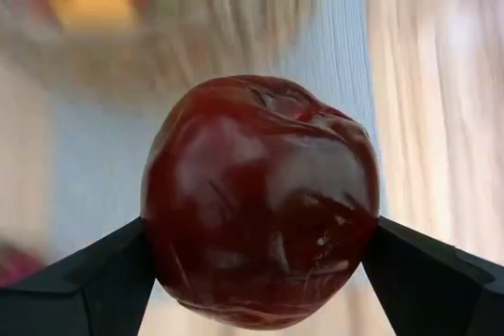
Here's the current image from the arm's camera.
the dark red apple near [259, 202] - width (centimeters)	7
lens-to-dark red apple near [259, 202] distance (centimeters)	8
